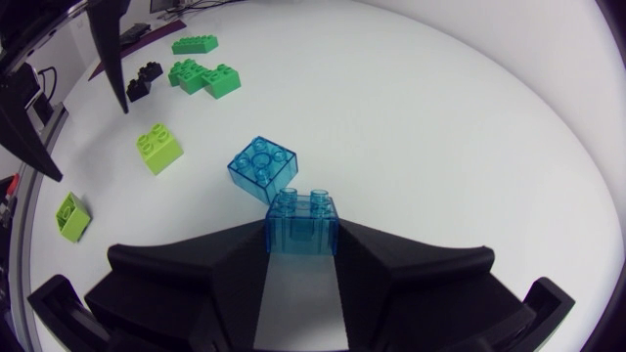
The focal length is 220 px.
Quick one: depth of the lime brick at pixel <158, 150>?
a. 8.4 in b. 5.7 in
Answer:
b
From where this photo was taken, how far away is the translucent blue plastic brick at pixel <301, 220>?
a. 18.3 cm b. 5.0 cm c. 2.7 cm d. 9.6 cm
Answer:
d
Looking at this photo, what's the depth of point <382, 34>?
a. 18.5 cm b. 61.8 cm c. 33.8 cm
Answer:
c
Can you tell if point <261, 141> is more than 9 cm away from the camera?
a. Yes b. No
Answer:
a
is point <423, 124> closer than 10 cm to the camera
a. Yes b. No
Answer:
b
